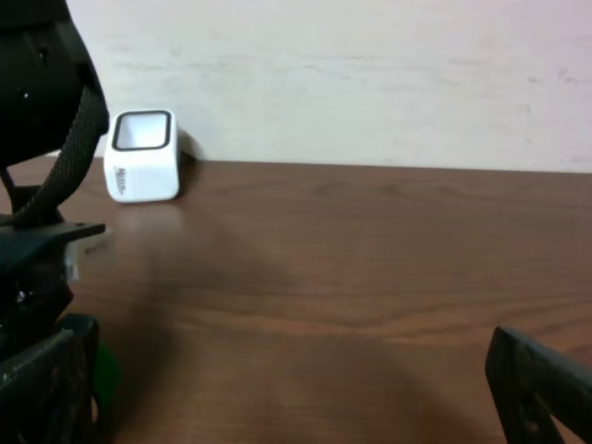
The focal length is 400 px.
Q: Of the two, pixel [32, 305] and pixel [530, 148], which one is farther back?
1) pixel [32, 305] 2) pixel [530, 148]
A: 2
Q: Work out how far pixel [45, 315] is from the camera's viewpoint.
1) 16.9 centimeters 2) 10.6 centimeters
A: 1
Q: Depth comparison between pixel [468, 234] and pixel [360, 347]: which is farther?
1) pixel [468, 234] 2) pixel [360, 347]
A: 1
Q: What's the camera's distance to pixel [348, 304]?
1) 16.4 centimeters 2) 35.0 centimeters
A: 2
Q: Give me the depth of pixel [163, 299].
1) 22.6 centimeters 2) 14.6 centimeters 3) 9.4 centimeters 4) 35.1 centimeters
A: 4
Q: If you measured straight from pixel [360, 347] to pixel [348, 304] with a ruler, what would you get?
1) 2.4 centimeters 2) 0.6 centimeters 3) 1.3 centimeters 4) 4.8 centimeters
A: 4
